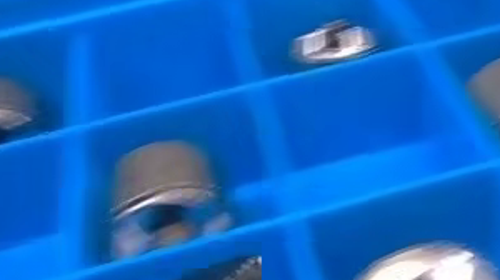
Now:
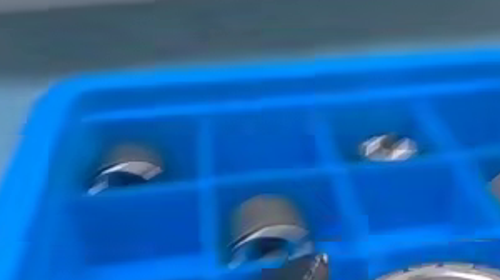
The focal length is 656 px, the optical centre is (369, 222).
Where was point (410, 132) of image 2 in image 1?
[364, 17]
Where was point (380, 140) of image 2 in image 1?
[324, 33]
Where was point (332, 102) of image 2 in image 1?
out of view
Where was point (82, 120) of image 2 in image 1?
out of view
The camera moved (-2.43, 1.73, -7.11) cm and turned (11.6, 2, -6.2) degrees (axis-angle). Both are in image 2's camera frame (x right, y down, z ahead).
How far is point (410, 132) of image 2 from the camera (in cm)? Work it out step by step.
Match in image 1: (364, 17)
Lens distortion: small
Without the rotation = (364, 17) rotated by (-11.6, -2, 6.2) degrees = (356, 155)
Shift in x = 356 - 410 = -54 px
Pixels from centre = 356 - 369 = -13 px
Depth = (focal length * move right - pixels from centre * move ahead) / shift = (656 * (-2.43) - (-13) * (-7.11)) / (-54) = (-1594.08 - 92.43) / (-54) = -1686.51 / (-54) = 31.2 cm
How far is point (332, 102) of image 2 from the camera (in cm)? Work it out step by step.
Match in image 1: out of view, so can't triangulate
Estimated depth ~ 30.0 cm
